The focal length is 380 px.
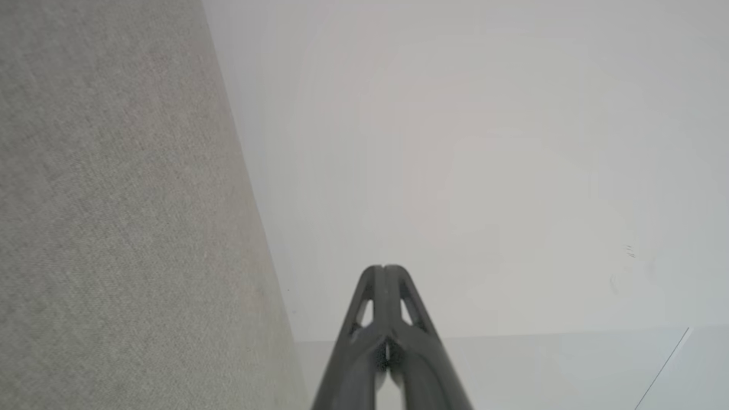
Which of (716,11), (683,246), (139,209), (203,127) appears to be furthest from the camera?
(683,246)

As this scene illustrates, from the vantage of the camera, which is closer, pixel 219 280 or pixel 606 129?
pixel 219 280

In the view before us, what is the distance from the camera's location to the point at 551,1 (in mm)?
419

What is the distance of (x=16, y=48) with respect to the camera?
0.15 metres

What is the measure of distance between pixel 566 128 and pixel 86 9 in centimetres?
50.5

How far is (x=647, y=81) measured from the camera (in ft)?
1.46

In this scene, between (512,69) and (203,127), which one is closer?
(203,127)

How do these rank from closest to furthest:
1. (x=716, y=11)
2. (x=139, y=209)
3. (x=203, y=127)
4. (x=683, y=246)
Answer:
(x=139, y=209) < (x=203, y=127) < (x=716, y=11) < (x=683, y=246)

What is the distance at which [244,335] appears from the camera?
1.173 ft

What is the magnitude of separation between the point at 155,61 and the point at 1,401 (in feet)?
0.66

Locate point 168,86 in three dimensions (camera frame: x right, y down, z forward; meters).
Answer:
(-0.134, -0.081, 0.263)

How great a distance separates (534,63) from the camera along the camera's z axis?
452 mm

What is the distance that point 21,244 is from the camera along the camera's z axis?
15.0cm

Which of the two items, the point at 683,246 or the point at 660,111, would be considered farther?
the point at 683,246

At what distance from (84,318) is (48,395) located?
0.112 ft

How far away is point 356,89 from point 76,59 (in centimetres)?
33.8

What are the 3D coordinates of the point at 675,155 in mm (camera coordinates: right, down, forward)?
(430, -69, 492)

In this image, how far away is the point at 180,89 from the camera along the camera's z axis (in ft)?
0.92

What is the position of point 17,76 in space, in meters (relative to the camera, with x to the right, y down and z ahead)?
(-0.140, -0.052, 0.153)

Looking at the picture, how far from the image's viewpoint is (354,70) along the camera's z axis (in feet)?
1.56

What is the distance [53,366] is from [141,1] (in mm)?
213

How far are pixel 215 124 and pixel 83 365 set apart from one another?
0.711 feet

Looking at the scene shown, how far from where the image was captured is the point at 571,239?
580 millimetres
